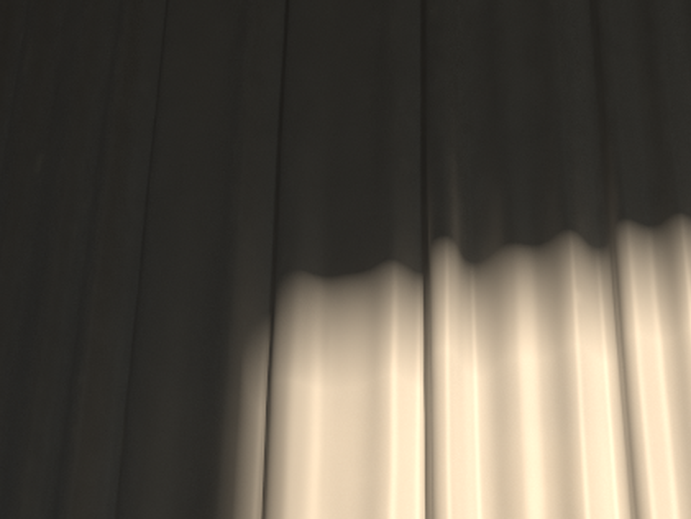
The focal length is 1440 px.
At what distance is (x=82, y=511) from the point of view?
504 cm

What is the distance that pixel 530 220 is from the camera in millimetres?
5164

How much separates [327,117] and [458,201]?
724 mm

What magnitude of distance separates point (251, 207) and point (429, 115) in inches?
29.4

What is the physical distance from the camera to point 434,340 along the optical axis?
4.91m

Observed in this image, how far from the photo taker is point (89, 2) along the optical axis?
6498 millimetres

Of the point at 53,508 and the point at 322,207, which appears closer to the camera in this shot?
the point at 53,508

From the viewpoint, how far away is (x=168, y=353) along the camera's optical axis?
5299 mm

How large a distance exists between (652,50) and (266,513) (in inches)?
86.7

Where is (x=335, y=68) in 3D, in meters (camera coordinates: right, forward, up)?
(-0.03, 5.88, 0.73)

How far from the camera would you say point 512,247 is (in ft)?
16.7

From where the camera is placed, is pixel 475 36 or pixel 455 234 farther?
pixel 475 36

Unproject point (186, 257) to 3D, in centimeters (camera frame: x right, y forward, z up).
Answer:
(-59, 556, 0)

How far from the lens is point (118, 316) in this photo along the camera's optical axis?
219 inches

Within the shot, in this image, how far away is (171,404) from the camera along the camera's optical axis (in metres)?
5.18

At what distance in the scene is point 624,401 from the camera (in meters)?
4.64

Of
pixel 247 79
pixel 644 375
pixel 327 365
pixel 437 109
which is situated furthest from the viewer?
pixel 247 79

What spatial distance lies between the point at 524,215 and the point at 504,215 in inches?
2.7

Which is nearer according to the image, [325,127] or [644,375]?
[644,375]

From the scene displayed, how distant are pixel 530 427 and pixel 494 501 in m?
0.27

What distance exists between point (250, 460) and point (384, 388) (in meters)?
0.54

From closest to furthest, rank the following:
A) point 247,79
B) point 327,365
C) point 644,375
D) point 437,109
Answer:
point 644,375 < point 327,365 < point 437,109 < point 247,79

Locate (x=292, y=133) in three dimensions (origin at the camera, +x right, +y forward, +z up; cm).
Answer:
(-19, 567, 46)
